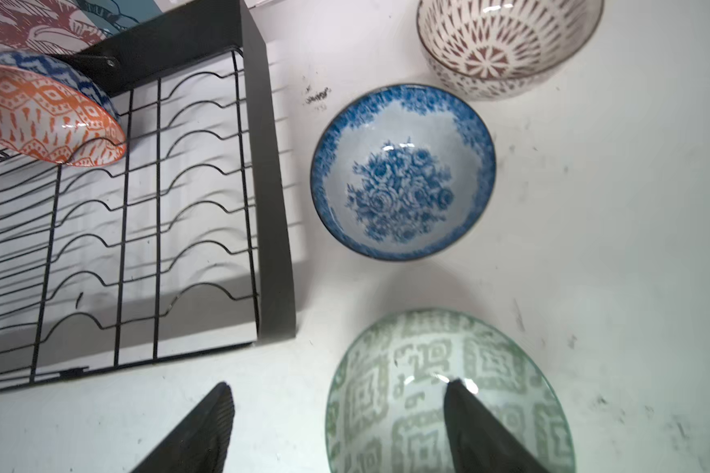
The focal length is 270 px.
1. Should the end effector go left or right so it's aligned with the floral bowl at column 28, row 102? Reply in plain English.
To reach the floral bowl at column 28, row 102, the hand has to go left.
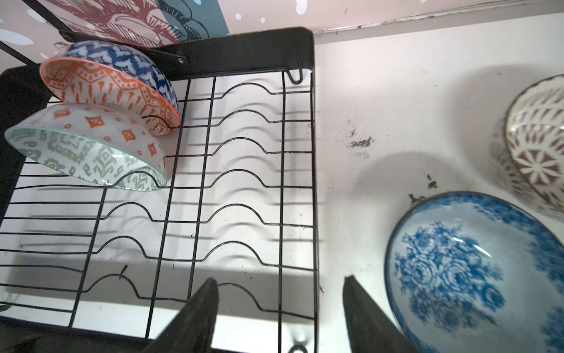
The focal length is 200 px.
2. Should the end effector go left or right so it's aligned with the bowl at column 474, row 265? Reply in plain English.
To reach the bowl at column 474, row 265, the hand has to go right.
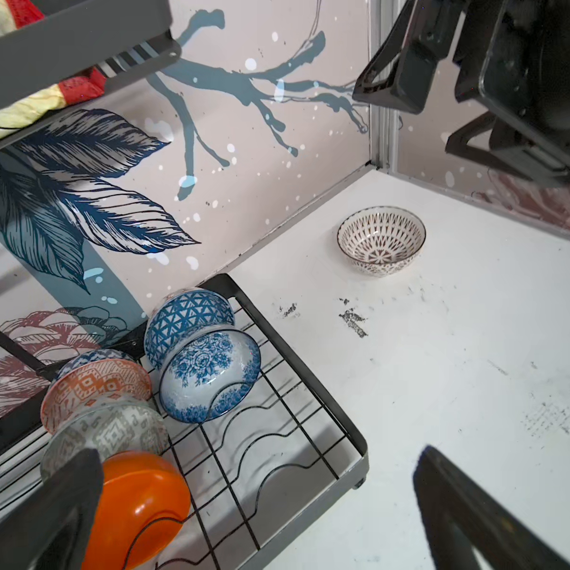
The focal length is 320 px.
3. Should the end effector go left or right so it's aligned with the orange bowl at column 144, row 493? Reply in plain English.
To reach the orange bowl at column 144, row 493, the hand has to go left.
